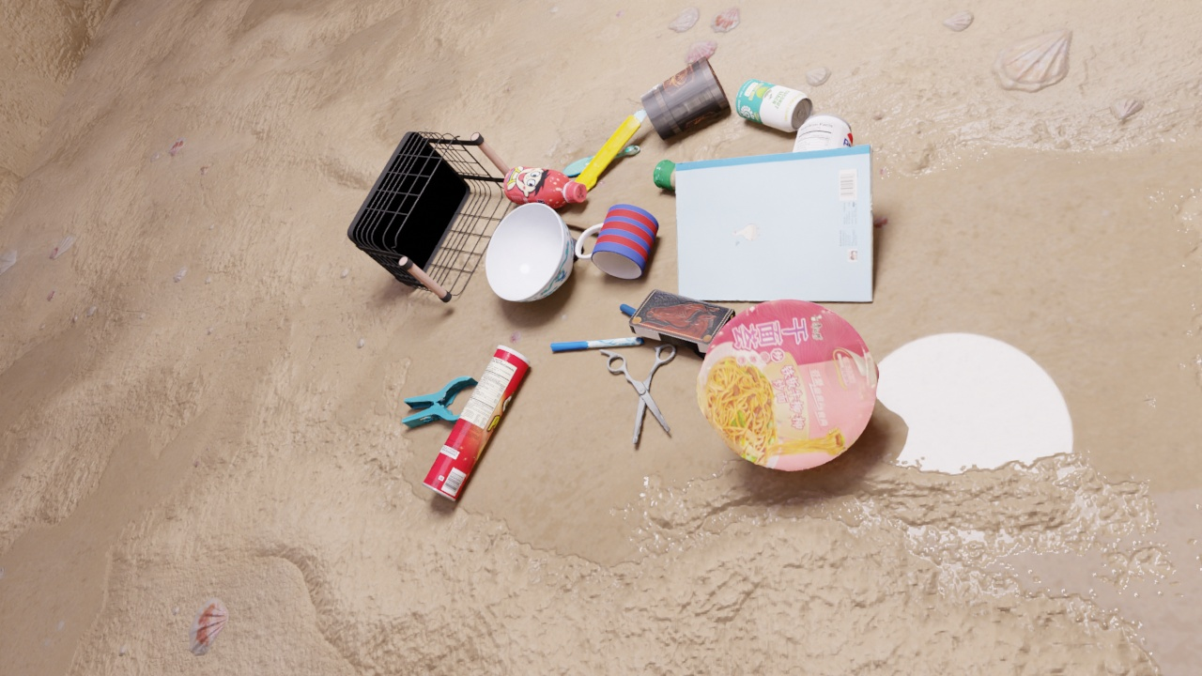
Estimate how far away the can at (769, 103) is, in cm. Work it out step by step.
Edges: (736, 95), (810, 116)
Physical size parallel to the image plane ≈ 10.5 cm
Size in pixels = √((810 − 736)² + (116 − 95)²) = 77 px
Focal length ≈ 860 px
Depth = focal length × physical size ÷ size in pixels = 860 × 10.5 ÷ 77 = 117.3 cm
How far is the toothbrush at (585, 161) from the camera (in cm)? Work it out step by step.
Edges: (563, 173), (638, 145)
Physical size parallel to the image plane ≈ 12.4 cm
Size in pixels = √((638 − 563)² + (173 − 145)²) = 80 px
Depth = focal length × physical size ÷ size in pixels = 860 × 12.4 ÷ 80 = 133.3 cm
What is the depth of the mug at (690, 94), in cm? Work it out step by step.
Edges: (649, 120), (720, 83)
Physical size parallel to the image plane ≈ 11.9 cm
Size in pixels = √((720 − 649)² + (120 − 83)²) = 80 px
Depth = focal length × physical size ÷ size in pixels = 860 × 11.9 ÷ 80 = 127.9 cm
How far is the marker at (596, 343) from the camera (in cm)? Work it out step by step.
Edges: (550, 347), (643, 340)
Physical size parallel to the image plane ≈ 12.6 cm
Size in pixels = √((643 − 550)² + (347 − 340)²) = 93 px
Depth = focal length × physical size ÷ size in pixels = 860 × 12.6 ÷ 93 = 116.5 cm
